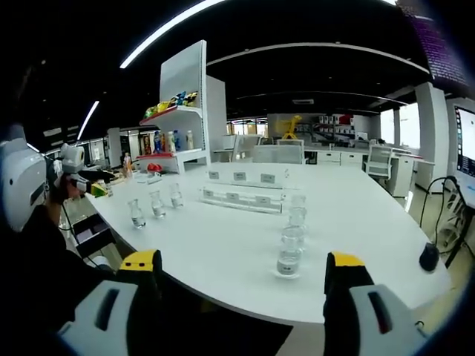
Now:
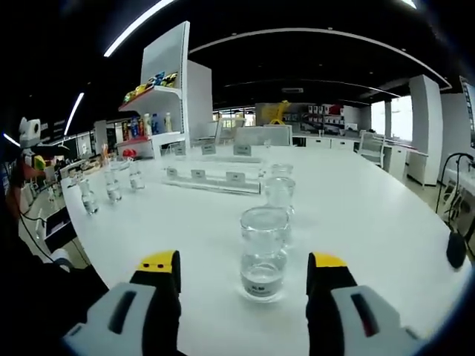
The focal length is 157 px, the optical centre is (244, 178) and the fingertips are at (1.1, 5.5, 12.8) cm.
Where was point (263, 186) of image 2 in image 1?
[284, 207]
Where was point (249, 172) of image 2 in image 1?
[273, 196]
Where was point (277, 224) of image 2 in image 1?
[297, 236]
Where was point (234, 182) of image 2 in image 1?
[261, 204]
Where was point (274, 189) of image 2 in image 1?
[295, 215]
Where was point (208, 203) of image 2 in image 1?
[243, 220]
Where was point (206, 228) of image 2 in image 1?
[246, 237]
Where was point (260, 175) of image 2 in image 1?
[282, 199]
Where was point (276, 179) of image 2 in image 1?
[296, 209]
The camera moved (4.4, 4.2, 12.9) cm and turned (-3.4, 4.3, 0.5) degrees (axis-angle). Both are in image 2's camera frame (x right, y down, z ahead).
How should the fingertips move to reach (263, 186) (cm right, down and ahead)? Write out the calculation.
Same point in image 1: (284, 207)
Lens distortion: too large to triangulate
Estimated depth ≈ 38.1 cm
Right of the camera = (x - centre x) * depth / focal length = (263 - 244) * 38.1 / 157 = 4.6 cm
Down from the camera = (y - centre y) * depth / focal length = (186 - 178) * 38.1 / 157 = 1.9 cm
Offset = (right, down, depth) - fingertips = (4.6, 1.9, 38.1) - (1.1, 5.5, 12.8) = (3.5, -3.6, 25.3) cm
Between the fingers? no
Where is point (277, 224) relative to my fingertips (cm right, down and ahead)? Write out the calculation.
Same point in image 1: (297, 236)
Lens distortion: small
Corrected for the turn = (297, 236) rotated by (3.4, -4.3, -0.5) degrees = (284, 224)
Shift in x = 284 - 277 = 7 px, too small to triangulate
Estimated depth ≈ 11.1 cm
Right of the camera ≈ 2.5 cm
Down from the camera ≈ 3.4 cm
Offset = (right, down, depth) - fingertips = (2.5, 3.4, 11.1) - (1.1, 5.5, 12.8) = (1.4, -2.1, -1.7) cm
Between the fingers? no
